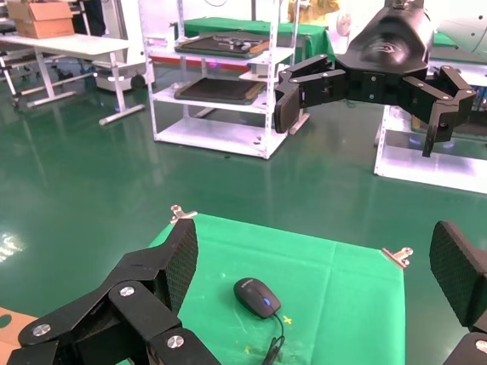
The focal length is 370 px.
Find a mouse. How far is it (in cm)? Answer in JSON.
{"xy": [254, 293], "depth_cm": 71.0}
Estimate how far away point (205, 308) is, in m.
0.715
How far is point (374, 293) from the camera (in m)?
0.769
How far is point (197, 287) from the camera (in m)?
0.758
